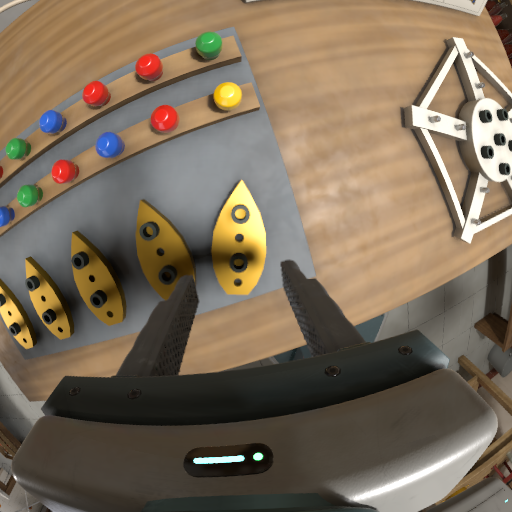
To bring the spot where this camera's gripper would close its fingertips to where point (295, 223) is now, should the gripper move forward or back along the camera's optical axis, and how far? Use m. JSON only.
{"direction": "forward", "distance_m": 0.069}

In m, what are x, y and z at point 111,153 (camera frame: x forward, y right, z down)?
(0.204, -0.132, -0.094)

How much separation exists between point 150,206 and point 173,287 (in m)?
0.089

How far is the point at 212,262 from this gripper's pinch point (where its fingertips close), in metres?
0.083

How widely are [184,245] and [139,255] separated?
0.051 metres

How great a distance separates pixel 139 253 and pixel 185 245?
0.168ft

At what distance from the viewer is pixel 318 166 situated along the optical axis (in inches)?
10.62

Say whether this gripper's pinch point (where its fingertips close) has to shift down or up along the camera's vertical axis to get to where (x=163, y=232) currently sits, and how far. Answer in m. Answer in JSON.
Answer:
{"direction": "up", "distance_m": 0.044}

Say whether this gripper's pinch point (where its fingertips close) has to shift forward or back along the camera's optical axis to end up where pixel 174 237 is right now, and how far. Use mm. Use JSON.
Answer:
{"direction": "forward", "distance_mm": 52}

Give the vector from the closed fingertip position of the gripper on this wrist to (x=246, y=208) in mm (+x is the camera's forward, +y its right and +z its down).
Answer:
(38, 5, -65)

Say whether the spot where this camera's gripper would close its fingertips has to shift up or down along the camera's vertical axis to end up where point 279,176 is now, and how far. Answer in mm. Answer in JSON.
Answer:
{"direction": "up", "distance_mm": 102}

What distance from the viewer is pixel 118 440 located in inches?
1.88

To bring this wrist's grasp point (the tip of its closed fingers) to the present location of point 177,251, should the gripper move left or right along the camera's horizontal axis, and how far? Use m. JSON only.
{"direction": "left", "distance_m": 0.067}

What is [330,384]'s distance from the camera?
0.062 m

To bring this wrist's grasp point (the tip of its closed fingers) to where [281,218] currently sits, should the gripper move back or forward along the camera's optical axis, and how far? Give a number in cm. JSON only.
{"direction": "forward", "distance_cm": 6.7}

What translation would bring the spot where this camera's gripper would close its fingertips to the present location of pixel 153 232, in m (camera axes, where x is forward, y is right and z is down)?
(0.037, -0.086, -0.043)

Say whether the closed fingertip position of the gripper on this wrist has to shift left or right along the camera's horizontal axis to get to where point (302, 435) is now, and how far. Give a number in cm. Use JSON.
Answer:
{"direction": "right", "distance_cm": 2.4}

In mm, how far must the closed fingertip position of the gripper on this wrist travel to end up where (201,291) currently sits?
98

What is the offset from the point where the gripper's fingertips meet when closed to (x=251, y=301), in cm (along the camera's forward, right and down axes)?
(10.1, 0.8, 3.3)

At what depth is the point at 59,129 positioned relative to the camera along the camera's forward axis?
8.01 inches
